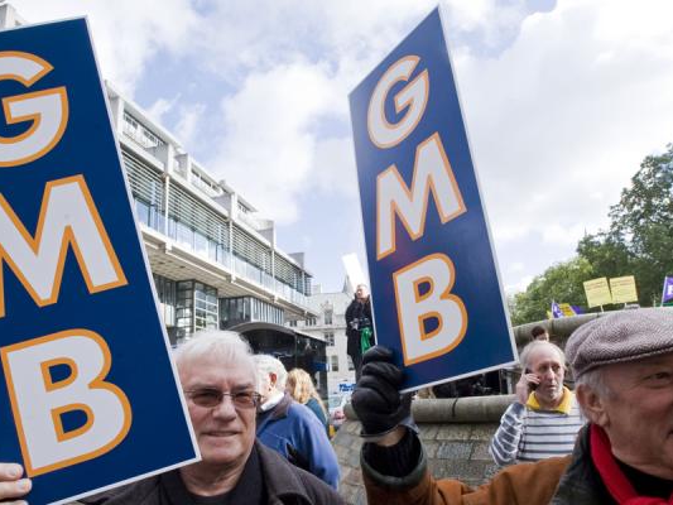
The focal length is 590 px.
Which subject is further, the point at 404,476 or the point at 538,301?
the point at 538,301

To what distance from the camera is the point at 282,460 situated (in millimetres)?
2032

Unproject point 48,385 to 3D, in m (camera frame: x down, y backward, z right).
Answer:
(0.33, -1.45, -0.71)

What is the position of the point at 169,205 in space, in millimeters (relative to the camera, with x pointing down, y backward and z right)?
(-2262, -27893, -7955)

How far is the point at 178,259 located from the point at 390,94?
87.3 feet

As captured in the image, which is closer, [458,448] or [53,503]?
[53,503]

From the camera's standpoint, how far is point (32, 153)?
1608 mm

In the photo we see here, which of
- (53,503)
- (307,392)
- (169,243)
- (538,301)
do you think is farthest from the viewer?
(538,301)

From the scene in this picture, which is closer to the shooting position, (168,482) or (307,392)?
(168,482)

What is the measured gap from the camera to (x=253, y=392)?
78.3 inches

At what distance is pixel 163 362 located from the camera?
1.53 m

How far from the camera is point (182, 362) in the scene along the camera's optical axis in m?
1.97

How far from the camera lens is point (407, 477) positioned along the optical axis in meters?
1.58

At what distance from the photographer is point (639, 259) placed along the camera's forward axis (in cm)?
2744

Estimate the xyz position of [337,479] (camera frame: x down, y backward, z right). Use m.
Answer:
(1.10, -2.84, 0.01)

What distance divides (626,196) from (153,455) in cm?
3219

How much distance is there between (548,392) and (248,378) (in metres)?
1.59

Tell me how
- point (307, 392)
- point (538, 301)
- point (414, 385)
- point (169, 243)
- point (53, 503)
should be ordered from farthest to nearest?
1. point (538, 301)
2. point (169, 243)
3. point (307, 392)
4. point (414, 385)
5. point (53, 503)

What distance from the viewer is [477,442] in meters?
4.62

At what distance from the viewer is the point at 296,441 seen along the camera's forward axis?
2.86 m

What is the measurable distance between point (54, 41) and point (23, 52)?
0.09 metres

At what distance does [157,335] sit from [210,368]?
0.43 metres

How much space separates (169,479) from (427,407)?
368 cm
